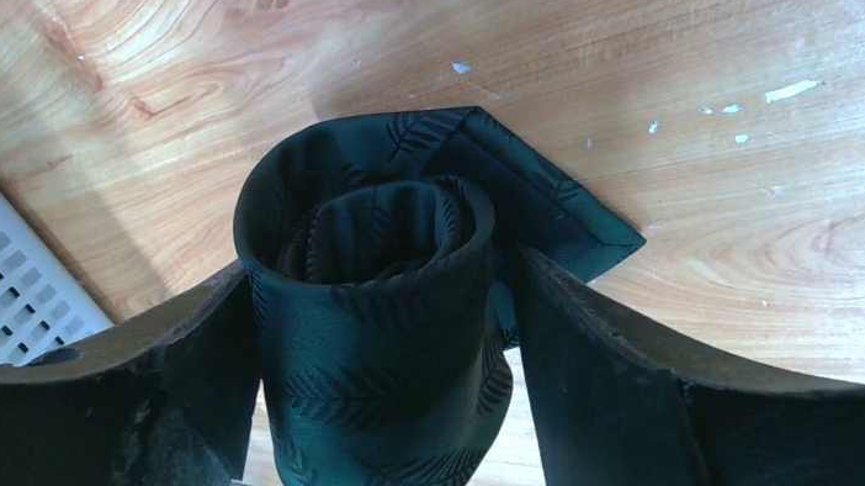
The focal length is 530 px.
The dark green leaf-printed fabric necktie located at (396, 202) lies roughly 0.8 inches from the fingertips.
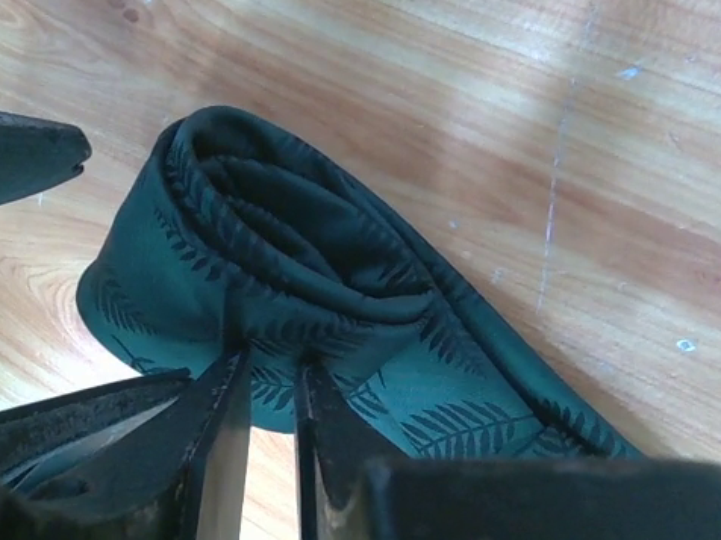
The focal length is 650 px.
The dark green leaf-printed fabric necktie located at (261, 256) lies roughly 1.4 inches from the fingertips.
